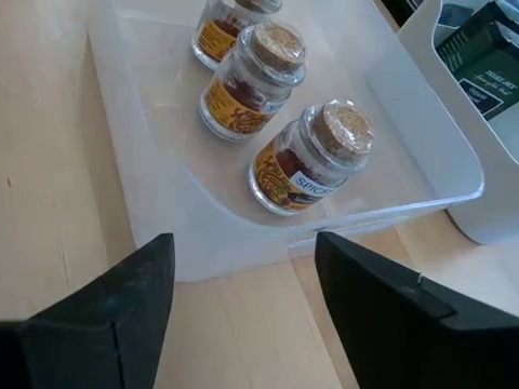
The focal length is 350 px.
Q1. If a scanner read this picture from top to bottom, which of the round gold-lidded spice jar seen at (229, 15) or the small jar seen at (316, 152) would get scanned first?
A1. The round gold-lidded spice jar

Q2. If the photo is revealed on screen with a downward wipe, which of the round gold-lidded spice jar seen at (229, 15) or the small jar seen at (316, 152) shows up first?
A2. The round gold-lidded spice jar

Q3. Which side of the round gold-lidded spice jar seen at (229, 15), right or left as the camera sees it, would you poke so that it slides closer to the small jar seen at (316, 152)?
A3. Left

